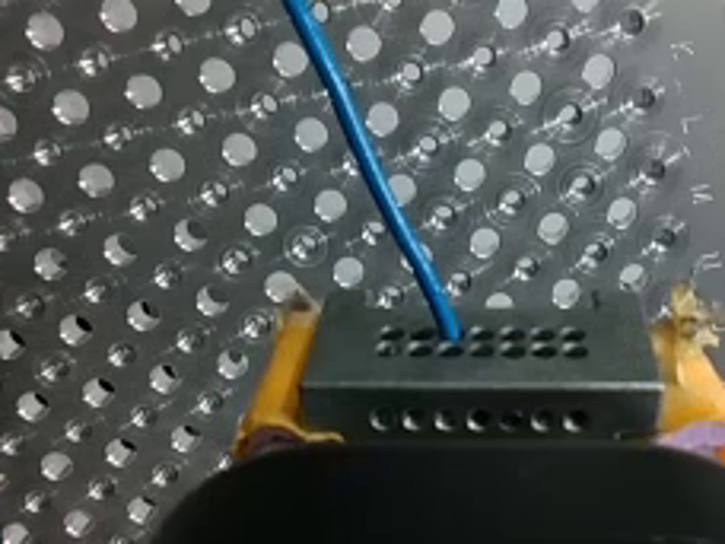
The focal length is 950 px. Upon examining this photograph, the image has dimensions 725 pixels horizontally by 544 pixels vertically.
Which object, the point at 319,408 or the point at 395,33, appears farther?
the point at 395,33

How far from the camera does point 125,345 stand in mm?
286

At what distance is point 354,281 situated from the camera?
10.82 inches

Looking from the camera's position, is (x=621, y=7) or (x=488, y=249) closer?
(x=621, y=7)

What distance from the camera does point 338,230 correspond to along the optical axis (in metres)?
0.271

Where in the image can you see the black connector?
[475,361]

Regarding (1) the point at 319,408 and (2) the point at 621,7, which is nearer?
(1) the point at 319,408

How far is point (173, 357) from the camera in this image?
0.937ft

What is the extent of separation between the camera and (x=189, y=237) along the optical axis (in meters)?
0.278

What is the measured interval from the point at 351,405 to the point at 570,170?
0.523 ft

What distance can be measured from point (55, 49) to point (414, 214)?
10.3cm

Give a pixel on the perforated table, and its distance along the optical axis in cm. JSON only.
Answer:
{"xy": [46, 138], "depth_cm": 27.0}

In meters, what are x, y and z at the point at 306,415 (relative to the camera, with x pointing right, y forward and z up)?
(-0.007, 0.122, -0.018)

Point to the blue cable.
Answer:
[351,106]

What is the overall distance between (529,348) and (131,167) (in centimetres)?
17.7

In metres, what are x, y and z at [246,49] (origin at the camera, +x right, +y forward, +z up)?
(-0.030, 0.259, 0.059)

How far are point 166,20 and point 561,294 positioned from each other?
13.0 centimetres

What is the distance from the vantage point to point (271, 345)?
0.283 m

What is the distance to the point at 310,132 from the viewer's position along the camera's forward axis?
0.864 feet

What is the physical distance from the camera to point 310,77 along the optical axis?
25.9cm
